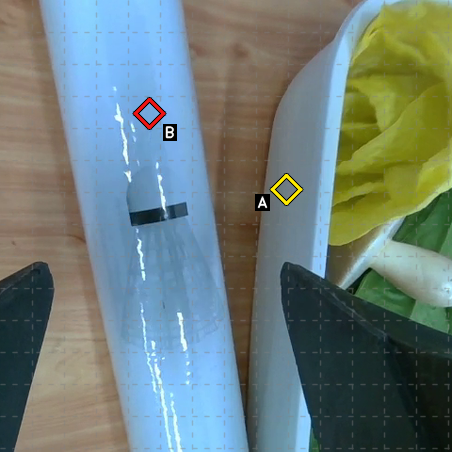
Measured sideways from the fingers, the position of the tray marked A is 7 cm to the right.
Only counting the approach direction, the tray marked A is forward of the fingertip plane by 7 cm.
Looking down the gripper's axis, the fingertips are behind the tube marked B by 7 cm.
